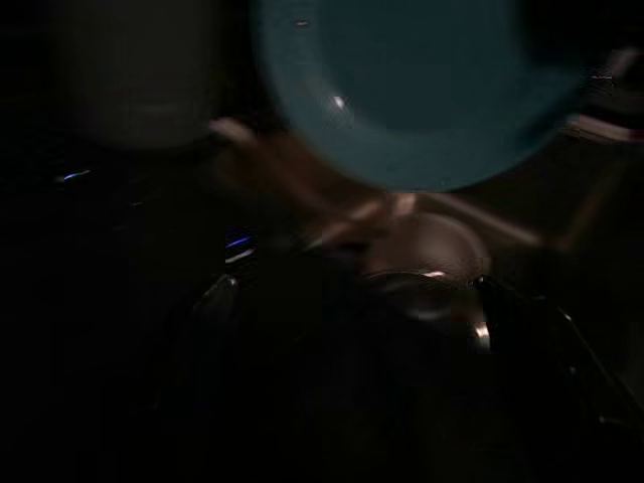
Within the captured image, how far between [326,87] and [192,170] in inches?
5.85

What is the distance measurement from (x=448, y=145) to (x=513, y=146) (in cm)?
4.0

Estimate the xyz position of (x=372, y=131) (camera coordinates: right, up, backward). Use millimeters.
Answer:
(34, 73, -284)

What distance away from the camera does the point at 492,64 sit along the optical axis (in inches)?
9.24

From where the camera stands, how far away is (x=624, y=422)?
0.200 feet

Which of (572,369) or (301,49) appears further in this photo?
(301,49)

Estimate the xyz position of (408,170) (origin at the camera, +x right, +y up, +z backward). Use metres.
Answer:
(0.057, 0.044, -0.277)

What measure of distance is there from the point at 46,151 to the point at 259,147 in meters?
0.183

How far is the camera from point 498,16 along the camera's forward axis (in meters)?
0.225

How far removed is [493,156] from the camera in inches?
9.73

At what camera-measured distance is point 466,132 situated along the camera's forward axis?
0.838 feet

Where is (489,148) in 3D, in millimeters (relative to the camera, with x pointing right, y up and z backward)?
(101, 53, -249)

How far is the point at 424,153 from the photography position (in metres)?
0.272

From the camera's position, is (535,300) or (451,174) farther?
(451,174)

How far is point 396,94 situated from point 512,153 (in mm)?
81

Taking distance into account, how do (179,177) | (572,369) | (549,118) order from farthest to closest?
(179,177) > (549,118) > (572,369)

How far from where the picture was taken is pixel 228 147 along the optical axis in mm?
397

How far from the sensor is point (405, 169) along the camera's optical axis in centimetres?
27.7

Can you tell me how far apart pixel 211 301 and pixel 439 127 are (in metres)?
0.215

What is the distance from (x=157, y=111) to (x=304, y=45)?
14.4 cm

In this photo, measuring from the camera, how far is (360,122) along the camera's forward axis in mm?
285

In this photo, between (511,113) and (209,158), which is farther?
(209,158)

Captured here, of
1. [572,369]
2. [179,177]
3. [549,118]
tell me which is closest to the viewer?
[572,369]
